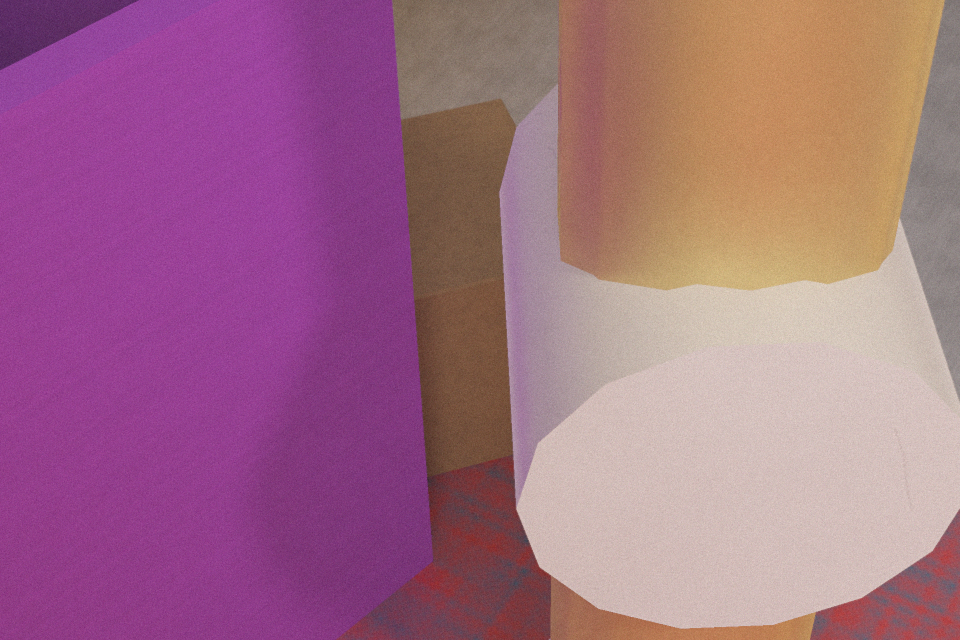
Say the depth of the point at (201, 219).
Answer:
Along the camera's viewing axis, the point at (201, 219) is 0.331 m out.
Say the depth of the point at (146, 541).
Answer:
Along the camera's viewing axis, the point at (146, 541) is 0.373 m out.
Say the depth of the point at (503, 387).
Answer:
Along the camera's viewing axis, the point at (503, 387) is 0.485 m out.
